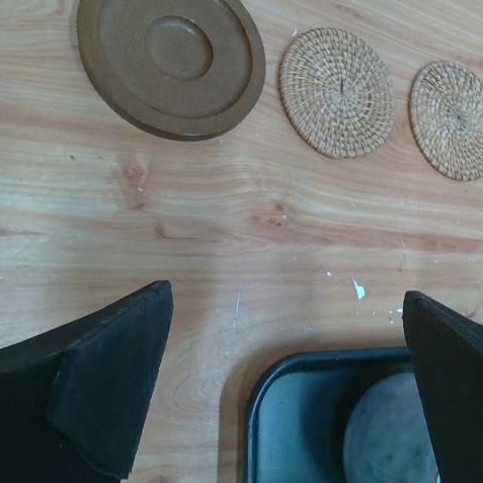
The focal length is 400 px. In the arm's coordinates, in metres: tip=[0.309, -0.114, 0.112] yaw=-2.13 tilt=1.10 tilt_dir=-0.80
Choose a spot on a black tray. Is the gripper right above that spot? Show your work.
Black tray: at (282, 425)
Spot straight below the gripper: (214, 301)
Offset right in the picture ≈ 0.049 m
Offset up in the picture ≈ -0.076 m
Picture right, in the arm's axes = (cos(yaw), sin(yaw)) = (cos(-2.13), sin(-2.13)) = (-0.531, -0.848)
Picture up, in the arm's axes = (-sin(yaw), cos(yaw)) = (0.848, -0.531)
Move = offset right × picture right + offset up × picture up = 0.049 × (-0.531, -0.848) + (-0.076) × (0.848, -0.531) = (-0.090, -0.001) m
New position = tip + move = (0.309, -0.114) + (-0.090, -0.001) = (0.219, -0.115) m
Distance to move = √((-0.090)² + (-0.001)²) = 0.090 m
Lined up (within 0.02 m)? 0.090 ≥ 0.02, so no
